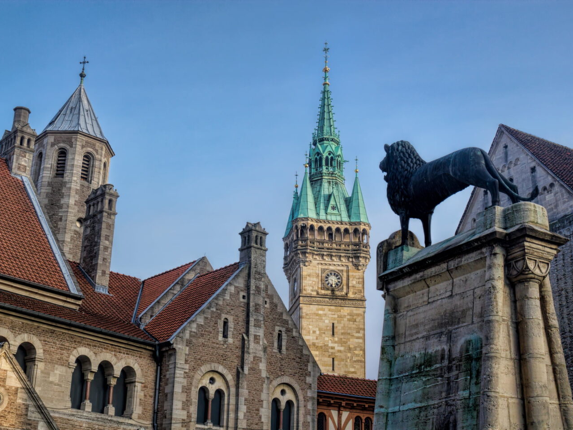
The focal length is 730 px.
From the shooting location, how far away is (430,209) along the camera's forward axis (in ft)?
40.9

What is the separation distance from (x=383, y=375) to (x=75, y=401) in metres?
16.9

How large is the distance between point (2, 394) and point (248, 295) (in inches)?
556

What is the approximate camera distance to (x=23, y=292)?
24868 millimetres

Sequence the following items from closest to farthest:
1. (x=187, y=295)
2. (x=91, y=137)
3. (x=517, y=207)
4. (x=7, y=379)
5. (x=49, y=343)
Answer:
1. (x=517, y=207)
2. (x=7, y=379)
3. (x=49, y=343)
4. (x=187, y=295)
5. (x=91, y=137)

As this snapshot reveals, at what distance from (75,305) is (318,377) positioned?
41.7 ft

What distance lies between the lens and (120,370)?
26755mm

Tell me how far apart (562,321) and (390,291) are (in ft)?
58.4

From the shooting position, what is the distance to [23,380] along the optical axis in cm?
1832

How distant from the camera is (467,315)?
10.4 metres

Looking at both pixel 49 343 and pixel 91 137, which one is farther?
pixel 91 137

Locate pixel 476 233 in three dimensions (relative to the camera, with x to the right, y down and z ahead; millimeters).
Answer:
(2801, 267, 10762)

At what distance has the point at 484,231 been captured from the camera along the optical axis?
1052 cm

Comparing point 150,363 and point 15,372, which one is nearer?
point 15,372

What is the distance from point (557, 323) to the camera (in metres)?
10.1

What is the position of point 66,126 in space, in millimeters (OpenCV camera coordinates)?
(-12035, -4845, 40011)

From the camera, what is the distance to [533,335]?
976 cm

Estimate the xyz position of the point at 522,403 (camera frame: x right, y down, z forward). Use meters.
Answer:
(3.07, 2.45, 9.54)

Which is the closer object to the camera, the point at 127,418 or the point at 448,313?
the point at 448,313

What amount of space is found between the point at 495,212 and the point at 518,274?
1.01 metres

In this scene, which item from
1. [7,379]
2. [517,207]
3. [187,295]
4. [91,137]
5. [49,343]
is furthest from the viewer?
[91,137]

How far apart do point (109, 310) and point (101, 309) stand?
22.8 inches

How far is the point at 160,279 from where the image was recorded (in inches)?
1360
